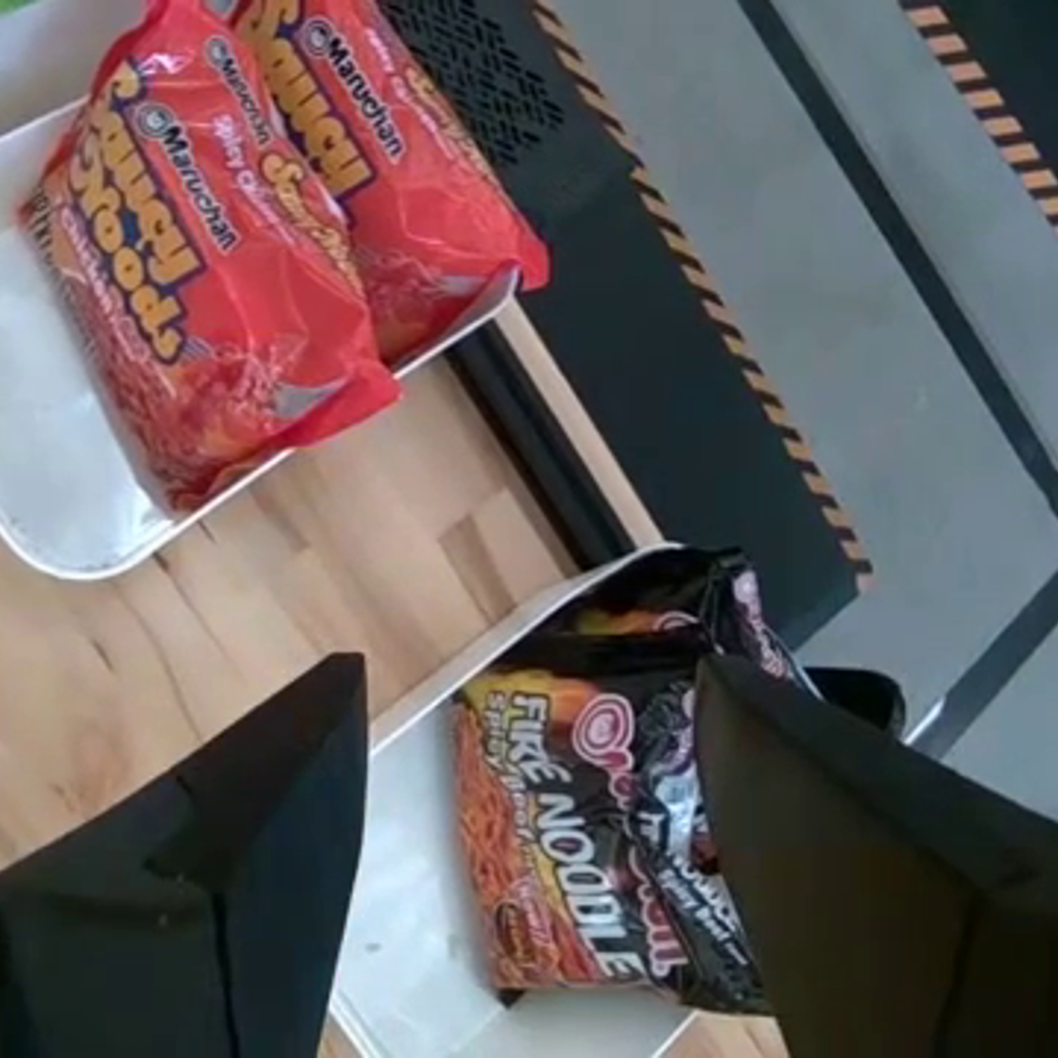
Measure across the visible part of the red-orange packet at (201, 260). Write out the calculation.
Actual size ≈ 13.1 cm
Edges: (101, 66), (297, 445)
Size in pixels = √((297 − 101)² + (445 − 66)²) = 427 px
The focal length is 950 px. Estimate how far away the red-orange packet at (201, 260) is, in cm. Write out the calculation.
Depth = focal length × actual size / size in pixels = 950 × 13.1 / 427 = 29.1 cm
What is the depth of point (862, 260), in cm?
169.6
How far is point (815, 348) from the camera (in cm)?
162.7
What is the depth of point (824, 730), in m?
0.083
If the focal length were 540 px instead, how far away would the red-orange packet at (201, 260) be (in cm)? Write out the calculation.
Depth = focal length × actual size / size in pixels = 540 × 13.1 / 427 = 16.6 cm
